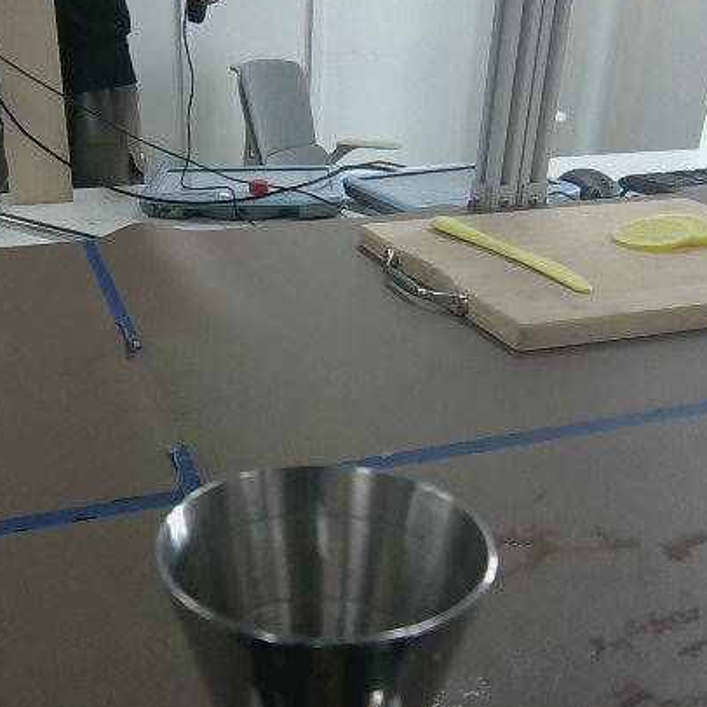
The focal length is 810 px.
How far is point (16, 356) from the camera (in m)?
0.471
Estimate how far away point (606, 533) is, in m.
0.316
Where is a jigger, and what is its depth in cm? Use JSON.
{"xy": [326, 587], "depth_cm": 20.2}
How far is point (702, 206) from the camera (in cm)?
71.6
